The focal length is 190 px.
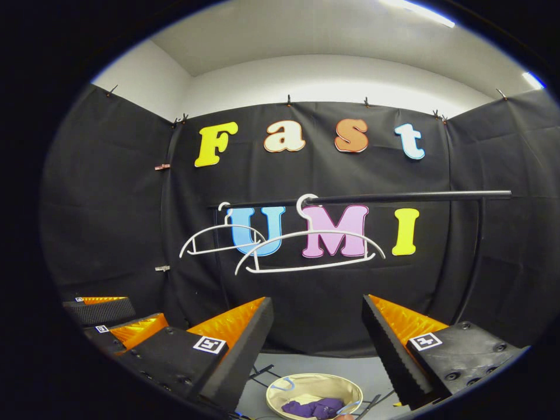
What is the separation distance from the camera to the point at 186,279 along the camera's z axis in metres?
1.04

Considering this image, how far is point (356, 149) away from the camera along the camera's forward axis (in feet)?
3.13

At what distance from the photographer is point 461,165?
2.478 ft

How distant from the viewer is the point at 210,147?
1.03 metres

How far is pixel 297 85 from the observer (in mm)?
1111

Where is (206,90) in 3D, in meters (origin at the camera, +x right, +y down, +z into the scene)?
(-0.692, -1.126, 1.181)

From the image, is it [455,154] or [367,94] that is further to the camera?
[367,94]

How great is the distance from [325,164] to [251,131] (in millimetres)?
492

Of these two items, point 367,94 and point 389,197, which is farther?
point 367,94

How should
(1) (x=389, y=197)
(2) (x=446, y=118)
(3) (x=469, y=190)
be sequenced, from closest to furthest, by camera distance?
(1) (x=389, y=197)
(3) (x=469, y=190)
(2) (x=446, y=118)

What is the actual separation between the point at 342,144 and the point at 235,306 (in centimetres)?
127.0

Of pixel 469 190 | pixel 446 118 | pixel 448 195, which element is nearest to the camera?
pixel 448 195

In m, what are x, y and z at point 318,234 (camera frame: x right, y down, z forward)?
(0.199, 0.143, 0.946)

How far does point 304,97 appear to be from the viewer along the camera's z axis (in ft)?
3.61

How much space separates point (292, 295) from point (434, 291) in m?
0.97

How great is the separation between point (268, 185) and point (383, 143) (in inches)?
29.27

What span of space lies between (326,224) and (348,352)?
44.81 inches

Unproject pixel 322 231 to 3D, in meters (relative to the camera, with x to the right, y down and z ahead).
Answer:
(0.098, 0.057, 0.418)

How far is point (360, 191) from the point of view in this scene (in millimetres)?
941

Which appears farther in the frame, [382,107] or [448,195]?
[382,107]

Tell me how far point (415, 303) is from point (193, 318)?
1.55 m

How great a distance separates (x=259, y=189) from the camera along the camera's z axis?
39.38 inches

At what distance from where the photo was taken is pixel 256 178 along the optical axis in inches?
39.46
